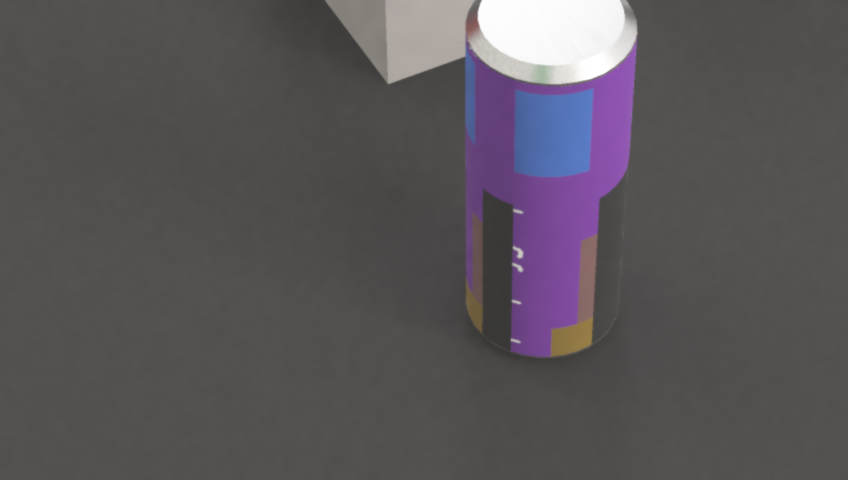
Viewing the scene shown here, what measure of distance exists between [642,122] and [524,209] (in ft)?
0.49

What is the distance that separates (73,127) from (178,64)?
0.167ft

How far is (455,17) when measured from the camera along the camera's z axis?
2.943ft

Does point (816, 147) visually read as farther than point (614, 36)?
Yes

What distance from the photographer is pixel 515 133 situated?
72.9 centimetres

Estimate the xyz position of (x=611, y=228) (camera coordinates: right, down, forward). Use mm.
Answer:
(61, -4, 770)

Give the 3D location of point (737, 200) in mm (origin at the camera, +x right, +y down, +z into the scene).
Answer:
(114, -14, 858)

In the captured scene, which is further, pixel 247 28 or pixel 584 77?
pixel 247 28

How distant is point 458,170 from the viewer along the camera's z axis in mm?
870

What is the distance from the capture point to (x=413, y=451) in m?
0.78

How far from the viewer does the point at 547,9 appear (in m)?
0.73

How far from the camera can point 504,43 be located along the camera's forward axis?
717 millimetres

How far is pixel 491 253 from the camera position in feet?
2.54

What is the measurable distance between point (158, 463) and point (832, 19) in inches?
12.99

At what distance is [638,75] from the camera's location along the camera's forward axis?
2.969 ft

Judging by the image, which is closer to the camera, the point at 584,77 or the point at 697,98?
the point at 584,77

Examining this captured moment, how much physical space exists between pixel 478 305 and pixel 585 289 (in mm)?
40
